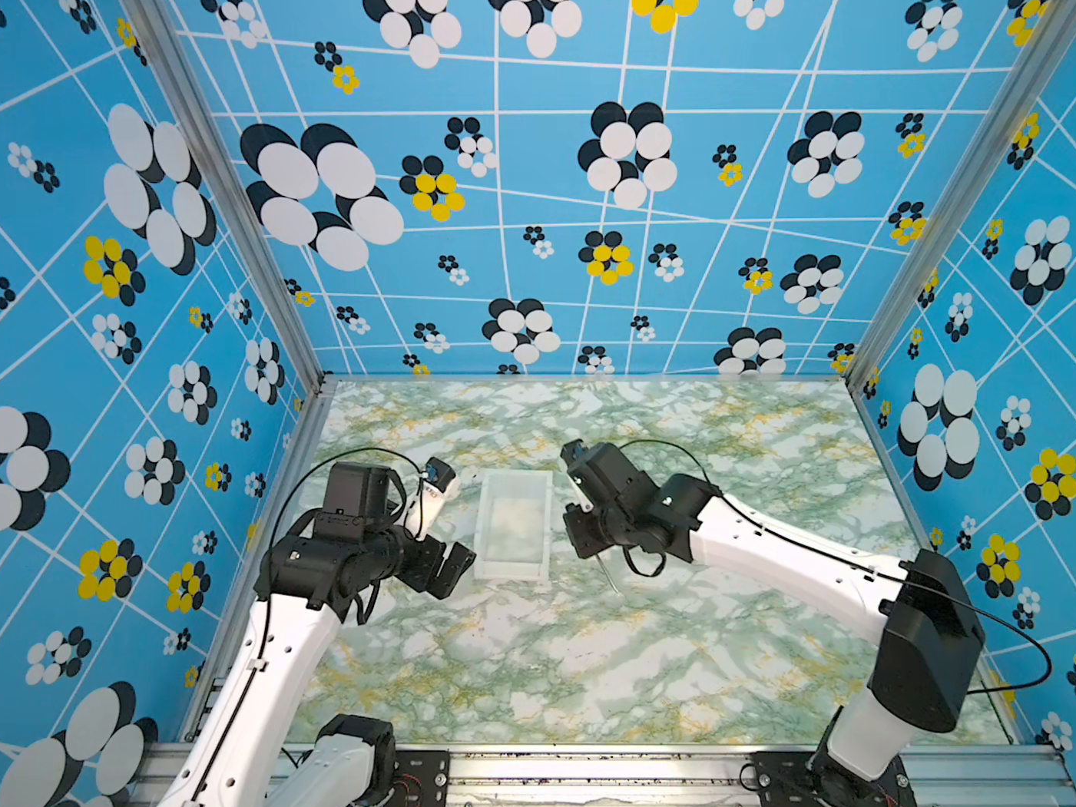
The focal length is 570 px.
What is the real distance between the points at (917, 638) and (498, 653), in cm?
59.3
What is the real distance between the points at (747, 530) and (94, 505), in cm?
74.7
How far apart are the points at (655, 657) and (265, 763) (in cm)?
57.9
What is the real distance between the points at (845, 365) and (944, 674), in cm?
92.6
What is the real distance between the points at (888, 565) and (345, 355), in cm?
108.6
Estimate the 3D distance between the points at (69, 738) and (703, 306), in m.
1.150
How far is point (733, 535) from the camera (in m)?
0.536
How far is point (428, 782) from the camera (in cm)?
74.5
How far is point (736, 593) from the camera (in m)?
0.924
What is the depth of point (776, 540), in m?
0.519
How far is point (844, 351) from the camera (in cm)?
120.4
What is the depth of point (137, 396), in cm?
74.5
